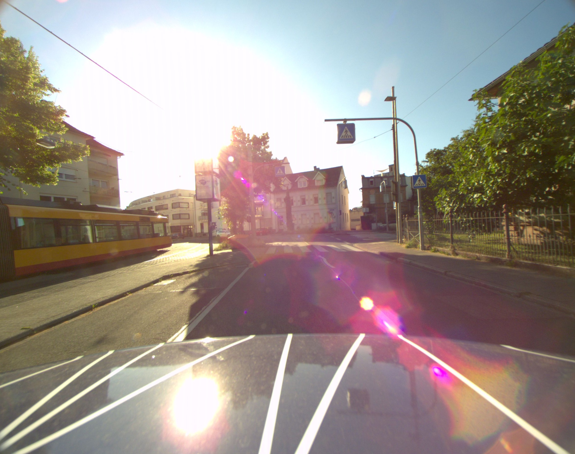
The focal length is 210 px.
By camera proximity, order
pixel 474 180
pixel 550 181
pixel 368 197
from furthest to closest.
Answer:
pixel 368 197 > pixel 474 180 > pixel 550 181

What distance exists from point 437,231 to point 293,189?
108 ft

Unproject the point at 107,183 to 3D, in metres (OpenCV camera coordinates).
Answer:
(-24.87, -5.96, 29.95)

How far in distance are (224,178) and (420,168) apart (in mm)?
29350

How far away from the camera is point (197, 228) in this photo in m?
53.8

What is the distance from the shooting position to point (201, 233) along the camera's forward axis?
175ft

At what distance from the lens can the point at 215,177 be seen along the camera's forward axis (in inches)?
463

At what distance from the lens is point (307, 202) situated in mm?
41416

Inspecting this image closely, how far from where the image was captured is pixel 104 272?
398 inches

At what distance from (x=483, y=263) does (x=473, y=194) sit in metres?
2.78

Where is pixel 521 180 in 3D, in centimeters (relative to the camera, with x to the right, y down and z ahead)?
(581, -116, 522)

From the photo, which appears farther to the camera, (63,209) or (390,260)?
(63,209)

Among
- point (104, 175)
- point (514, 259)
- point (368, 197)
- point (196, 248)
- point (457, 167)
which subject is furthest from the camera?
point (368, 197)

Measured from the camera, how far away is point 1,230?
789cm

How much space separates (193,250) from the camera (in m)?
18.9

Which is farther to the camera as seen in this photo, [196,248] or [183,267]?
[196,248]

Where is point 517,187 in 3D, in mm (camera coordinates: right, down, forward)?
(6326, -1095, 5780)

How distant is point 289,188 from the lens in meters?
42.3

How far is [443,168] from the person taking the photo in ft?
86.9

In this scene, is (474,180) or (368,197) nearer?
(474,180)

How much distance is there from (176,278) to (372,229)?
116 feet

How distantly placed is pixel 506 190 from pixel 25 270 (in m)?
16.7

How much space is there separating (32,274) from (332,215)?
30775 millimetres
